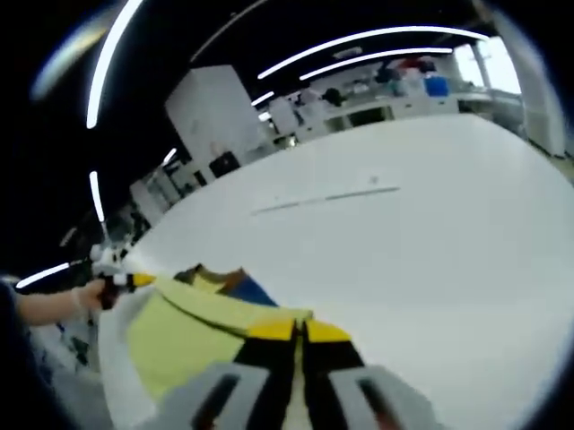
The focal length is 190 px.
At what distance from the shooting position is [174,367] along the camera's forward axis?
141mm

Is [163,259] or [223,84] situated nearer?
[163,259]

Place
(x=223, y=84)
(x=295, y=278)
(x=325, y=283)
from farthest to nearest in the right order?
(x=223, y=84)
(x=295, y=278)
(x=325, y=283)

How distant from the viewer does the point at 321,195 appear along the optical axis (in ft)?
1.056

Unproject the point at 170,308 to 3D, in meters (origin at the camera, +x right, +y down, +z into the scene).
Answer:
(-0.201, 0.126, 0.236)

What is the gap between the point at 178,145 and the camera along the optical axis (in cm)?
266.8

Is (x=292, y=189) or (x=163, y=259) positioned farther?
(x=163, y=259)

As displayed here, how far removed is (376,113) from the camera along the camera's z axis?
2370mm

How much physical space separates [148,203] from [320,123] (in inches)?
210.67

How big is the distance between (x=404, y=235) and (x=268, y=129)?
261.9 centimetres

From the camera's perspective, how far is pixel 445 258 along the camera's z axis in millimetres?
129

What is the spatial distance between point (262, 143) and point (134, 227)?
4536mm

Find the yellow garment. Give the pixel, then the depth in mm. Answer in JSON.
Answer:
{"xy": [179, 336], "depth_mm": 181}

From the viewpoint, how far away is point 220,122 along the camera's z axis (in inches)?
88.90

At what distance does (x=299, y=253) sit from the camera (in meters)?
0.227

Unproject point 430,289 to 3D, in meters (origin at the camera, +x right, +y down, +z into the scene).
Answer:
(0.108, 0.047, 0.117)

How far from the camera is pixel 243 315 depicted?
0.483ft

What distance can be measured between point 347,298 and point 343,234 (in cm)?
9.0
